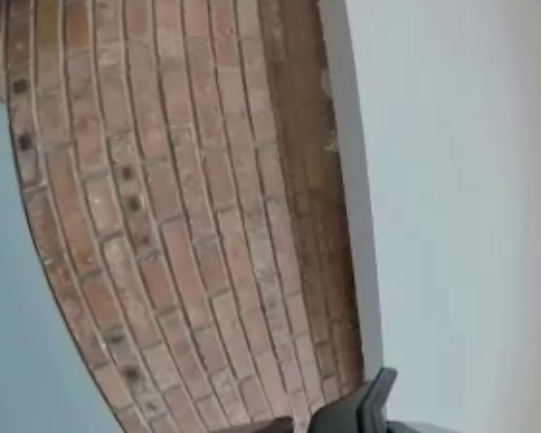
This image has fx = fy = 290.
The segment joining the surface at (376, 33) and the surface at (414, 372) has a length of 95 centimetres.
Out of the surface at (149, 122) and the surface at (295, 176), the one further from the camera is the surface at (295, 176).
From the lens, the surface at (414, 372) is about 73 centimetres away.
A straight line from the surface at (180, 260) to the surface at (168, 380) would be 28 centimetres long.
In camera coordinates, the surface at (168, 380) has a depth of 61 centimetres.
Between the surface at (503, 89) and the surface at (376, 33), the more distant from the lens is the surface at (503, 89).
